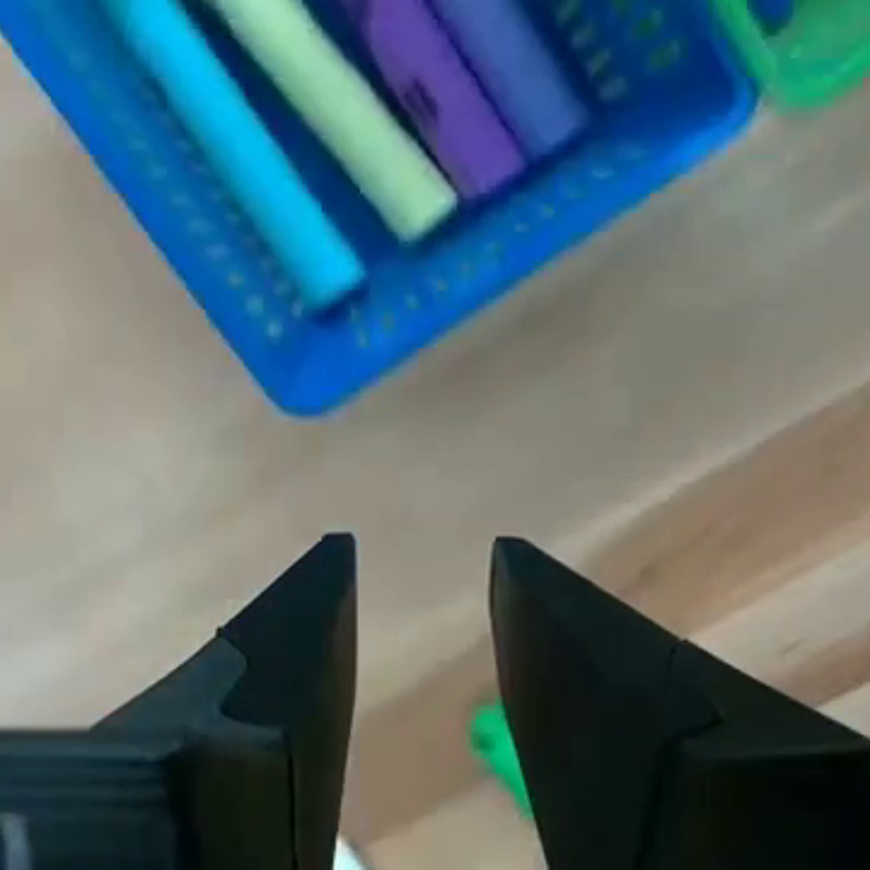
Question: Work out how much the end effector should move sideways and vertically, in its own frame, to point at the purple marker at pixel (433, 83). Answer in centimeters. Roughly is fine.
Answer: 1 centimeter to the right / 7 centimeters up

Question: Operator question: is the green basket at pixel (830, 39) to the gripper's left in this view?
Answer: No

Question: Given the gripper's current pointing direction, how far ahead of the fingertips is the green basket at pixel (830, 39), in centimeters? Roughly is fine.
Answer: Roughly 8 centimeters

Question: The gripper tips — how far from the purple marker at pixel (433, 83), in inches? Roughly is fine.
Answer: Roughly 5 inches

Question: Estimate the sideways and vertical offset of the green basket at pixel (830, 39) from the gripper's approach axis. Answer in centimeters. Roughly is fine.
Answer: 8 centimeters right, then 8 centimeters up

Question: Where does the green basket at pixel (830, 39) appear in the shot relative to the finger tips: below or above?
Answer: Above

